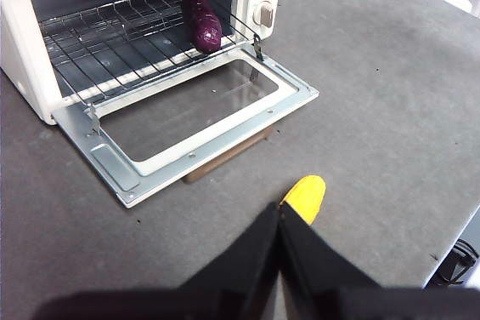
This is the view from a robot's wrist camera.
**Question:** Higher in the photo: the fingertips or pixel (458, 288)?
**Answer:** The fingertips.

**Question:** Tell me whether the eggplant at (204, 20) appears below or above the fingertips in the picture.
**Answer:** Above.

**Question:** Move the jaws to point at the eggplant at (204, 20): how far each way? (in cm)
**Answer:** Left by 9 cm, up by 4 cm.

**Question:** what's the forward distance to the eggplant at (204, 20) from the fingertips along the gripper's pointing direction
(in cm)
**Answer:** 39 cm.

